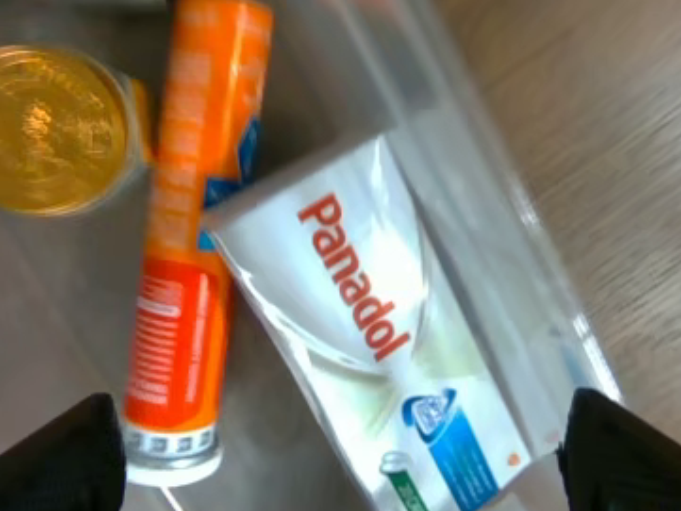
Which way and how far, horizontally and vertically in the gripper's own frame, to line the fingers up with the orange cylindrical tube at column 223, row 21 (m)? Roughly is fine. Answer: It's 0.03 m to the left and 0.04 m up.
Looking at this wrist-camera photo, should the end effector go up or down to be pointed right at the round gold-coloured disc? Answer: Up, as the camera sees it.
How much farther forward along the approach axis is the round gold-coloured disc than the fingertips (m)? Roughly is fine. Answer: 0.06 m from the fingertips.
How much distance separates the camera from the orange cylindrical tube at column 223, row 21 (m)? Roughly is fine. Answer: Approximately 0.17 m.
